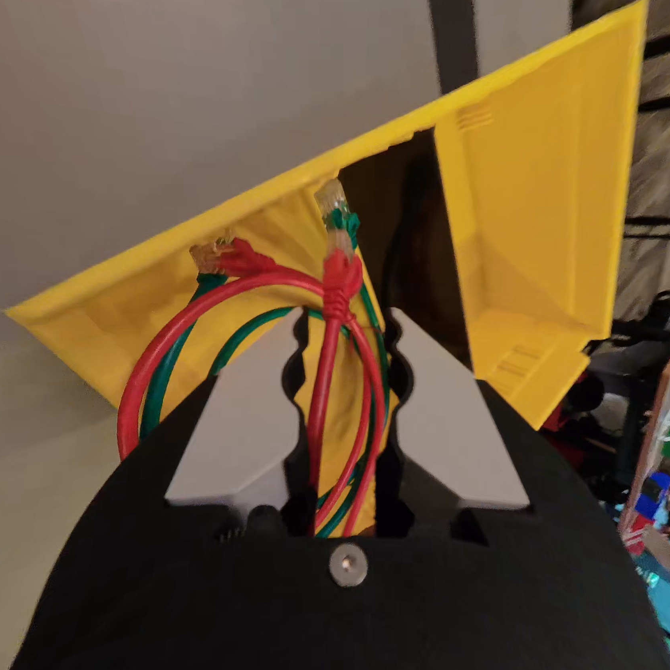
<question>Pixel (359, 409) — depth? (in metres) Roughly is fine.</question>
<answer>0.25 metres</answer>
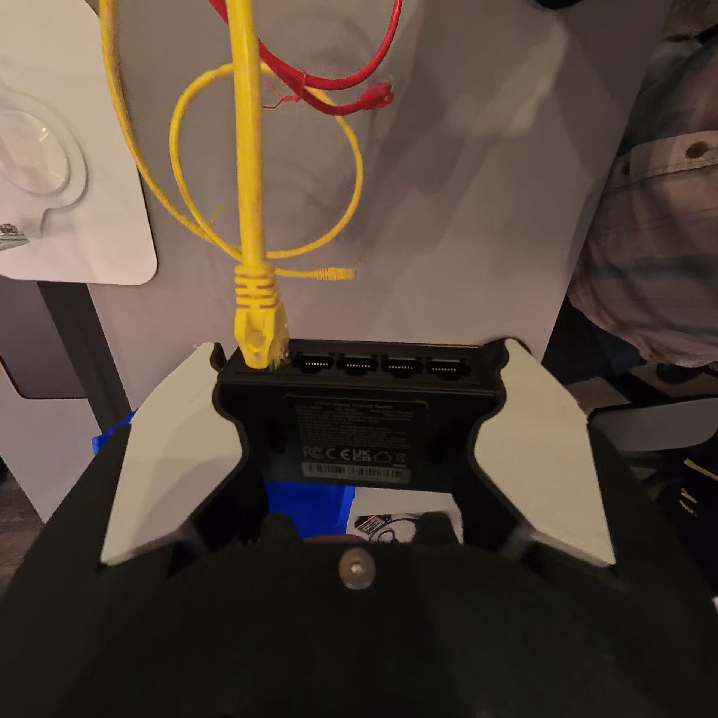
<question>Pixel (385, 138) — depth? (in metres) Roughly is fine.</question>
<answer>0.30 metres</answer>
